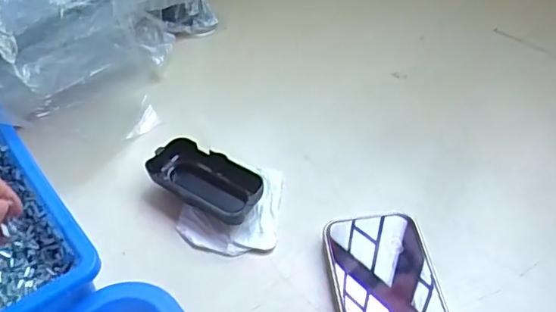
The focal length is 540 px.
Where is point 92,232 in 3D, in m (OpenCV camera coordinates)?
(-0.166, 0.069, 0.479)

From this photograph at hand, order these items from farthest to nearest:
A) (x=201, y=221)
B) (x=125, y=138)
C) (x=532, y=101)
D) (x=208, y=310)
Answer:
(x=532, y=101) → (x=125, y=138) → (x=201, y=221) → (x=208, y=310)

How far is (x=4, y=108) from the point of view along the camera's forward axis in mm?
499

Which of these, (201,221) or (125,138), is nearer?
(201,221)

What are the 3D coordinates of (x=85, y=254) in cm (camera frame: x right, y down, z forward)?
(-13.9, 7.1, 38.8)

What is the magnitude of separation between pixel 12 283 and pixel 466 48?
55.7 centimetres

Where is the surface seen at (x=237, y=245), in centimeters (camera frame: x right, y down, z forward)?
(-3.4, 7.6, 45.7)

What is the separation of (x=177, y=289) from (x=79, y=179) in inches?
6.39

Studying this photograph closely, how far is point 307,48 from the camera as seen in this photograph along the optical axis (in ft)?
2.302

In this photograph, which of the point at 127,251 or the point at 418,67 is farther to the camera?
the point at 418,67

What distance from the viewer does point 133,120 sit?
22.18 inches

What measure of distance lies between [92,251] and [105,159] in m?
0.163

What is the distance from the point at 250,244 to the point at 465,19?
1.340ft

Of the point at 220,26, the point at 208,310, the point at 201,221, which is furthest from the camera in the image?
the point at 220,26

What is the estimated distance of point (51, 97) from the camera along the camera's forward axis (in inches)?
19.13

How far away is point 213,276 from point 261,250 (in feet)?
0.149

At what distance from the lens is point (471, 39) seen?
2.175ft

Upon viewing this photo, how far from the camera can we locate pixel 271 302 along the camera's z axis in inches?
16.77

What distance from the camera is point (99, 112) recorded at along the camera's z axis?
531 millimetres

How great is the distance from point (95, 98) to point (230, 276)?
228mm

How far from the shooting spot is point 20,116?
0.501 meters

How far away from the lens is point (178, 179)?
0.506m

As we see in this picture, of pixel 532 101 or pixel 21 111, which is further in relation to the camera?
pixel 532 101
